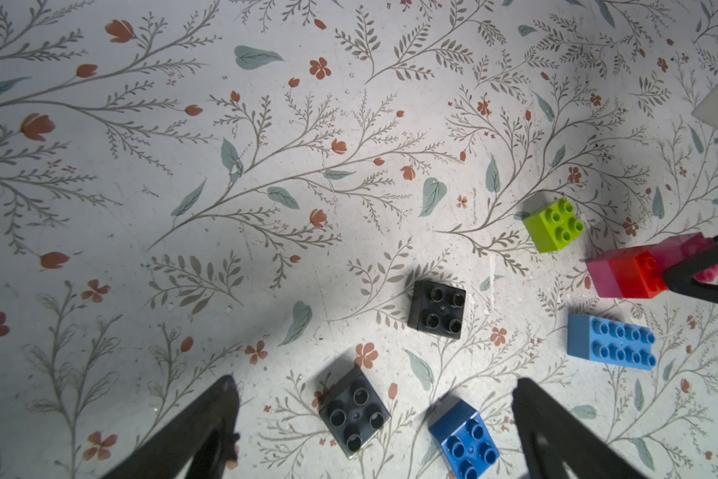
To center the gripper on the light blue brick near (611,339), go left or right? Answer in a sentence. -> Measured against the claw, the light blue brick near (611,339) lies right.
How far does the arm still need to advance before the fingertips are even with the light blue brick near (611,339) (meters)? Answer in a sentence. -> The forward distance from the fingertips along the gripper's pointing direction to the light blue brick near (611,339) is 0.09 m.
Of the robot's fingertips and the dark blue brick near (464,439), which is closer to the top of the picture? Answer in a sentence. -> The robot's fingertips are nearer the top of the picture than the dark blue brick near (464,439).
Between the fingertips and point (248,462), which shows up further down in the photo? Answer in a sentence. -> Point (248,462) is further down in the photo.
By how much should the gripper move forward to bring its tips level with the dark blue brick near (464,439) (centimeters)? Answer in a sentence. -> The fingertips would come level with the dark blue brick near (464,439) after a forward move of 4 cm.
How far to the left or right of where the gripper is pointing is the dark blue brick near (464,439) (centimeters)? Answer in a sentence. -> Compared with the fingertips, the dark blue brick near (464,439) sits off to the side by 5 cm to the right.
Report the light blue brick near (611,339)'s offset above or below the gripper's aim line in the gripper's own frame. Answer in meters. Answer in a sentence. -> The gripper's vertical error to the light blue brick near (611,339), expressed in its own frame, is 0.07 m down.
